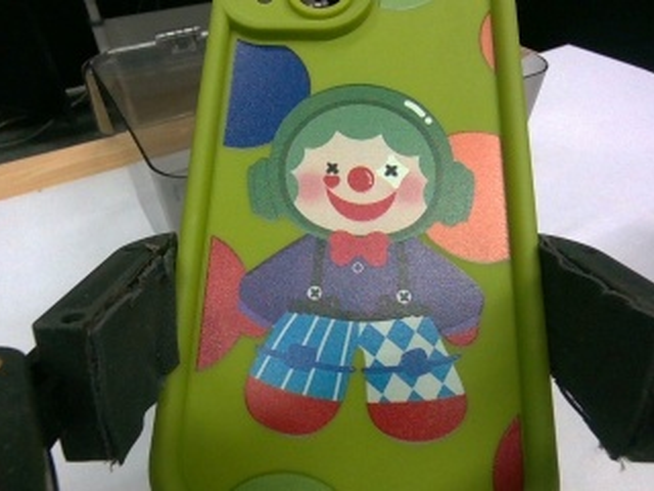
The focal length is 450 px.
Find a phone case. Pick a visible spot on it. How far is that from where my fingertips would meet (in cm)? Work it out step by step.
Where the fingertips would meet: pixel (348, 275), depth ≈ 11.4 cm
Phone case: pixel (356, 381), depth ≈ 8.3 cm
Forward = object depth − fingertip depth = 8.3 − 11.4 = -3.1 cm
Right of the fingertips ≈ -0.1 cm
Down from the fingertips ≈ 1.8 cm
Distance = √(forward² + right² + down²) = √((-3.1)² + (-0.1)² + 1.8²) = 3.6 cm
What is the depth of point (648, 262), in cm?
27.2
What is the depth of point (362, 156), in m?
0.09
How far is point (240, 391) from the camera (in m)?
0.08
